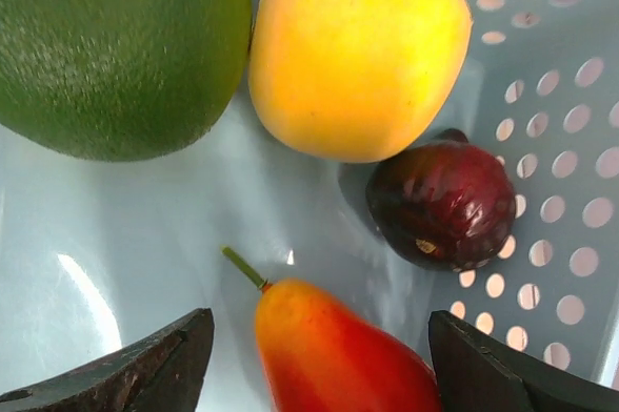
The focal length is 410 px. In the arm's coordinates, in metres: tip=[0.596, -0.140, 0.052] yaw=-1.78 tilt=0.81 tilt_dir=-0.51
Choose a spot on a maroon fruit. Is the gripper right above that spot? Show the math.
Maroon fruit: pixel (442, 205)
Where the gripper would land: (321, 311)
Error right in the picture ~ 0.030 m
Error up in the picture ~ 0.038 m
Picture right, in the arm's axes = (cos(yaw), sin(yaw)) = (cos(-1.78), sin(-1.78)) = (-0.208, -0.978)
Picture up, in the arm's axes = (-sin(yaw), cos(yaw)) = (0.978, -0.208)
Move = error right * picture right + error up * picture up = 0.030 * (-0.208, -0.978) + 0.038 * (0.978, -0.208) = (0.031, -0.037) m
Goal = tip + move = (0.596, -0.140) + (0.031, -0.037) = (0.627, -0.177) m
Length of the move = sqrt(0.031**2 + (-0.037)**2) = 0.048 m
Lined up (within 0.02 m)? 0.048 >= 0.02, so no
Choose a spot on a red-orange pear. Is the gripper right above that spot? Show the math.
Red-orange pear: pixel (352, 400)
Where the gripper would land: (321, 311)
Error right in the picture ~ -0.004 m
Error up in the picture ~ -0.013 m
Picture right, in the arm's axes = (cos(yaw), sin(yaw)) = (cos(-1.78), sin(-1.78)) = (-0.208, -0.978)
Picture up, in the arm's axes = (-sin(yaw), cos(yaw)) = (0.978, -0.208)
Move = error right * picture right + error up * picture up = -0.004 * (-0.208, -0.978) + (-0.013) * (0.978, -0.208) = (-0.012, 0.007) m
Goal = tip + move = (0.596, -0.140) + (-0.012, 0.007) = (0.584, -0.133) m
Length of the move = sqrt((-0.012)**2 + 0.007**2) = 0.014 m
Lined up (within 0.02 m)? 0.014 < 0.02, so yes
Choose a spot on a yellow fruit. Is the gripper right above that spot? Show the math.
Yellow fruit: pixel (359, 68)
Where the gripper would land: (321, 311)
Error right in the picture ~ -0.004 m
Error up in the picture ~ 0.071 m
Picture right, in the arm's axes = (cos(yaw), sin(yaw)) = (cos(-1.78), sin(-1.78)) = (-0.208, -0.978)
Picture up, in the arm's axes = (-sin(yaw), cos(yaw)) = (0.978, -0.208)
Move = error right * picture right + error up * picture up = -0.004 * (-0.208, -0.978) + 0.071 * (0.978, -0.208) = (0.070, -0.011) m
Goal = tip + move = (0.596, -0.140) + (0.070, -0.011) = (0.666, -0.151) m
Length of the move = sqrt(0.070**2 + (-0.011)**2) = 0.071 m
Lined up (within 0.02 m)? 0.071 >= 0.02, so no
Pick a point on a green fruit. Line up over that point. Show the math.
Green fruit: pixel (121, 73)
Where the gripper would land: (321, 311)
Error right in the picture ~ -0.057 m
Error up in the picture ~ 0.067 m
Picture right, in the arm's axes = (cos(yaw), sin(yaw)) = (cos(-1.78), sin(-1.78)) = (-0.208, -0.978)
Picture up, in the arm's axes = (-sin(yaw), cos(yaw)) = (0.978, -0.208)
Move = error right * picture right + error up * picture up = -0.057 * (-0.208, -0.978) + 0.067 * (0.978, -0.208) = (0.077, 0.042) m
Goal = tip + move = (0.596, -0.140) + (0.077, 0.042) = (0.673, -0.098) m
Length of the move = sqrt(0.077**2 + 0.042**2) = 0.088 m
Lined up before moving (within 0.02 m)? 0.088 >= 0.02, so no
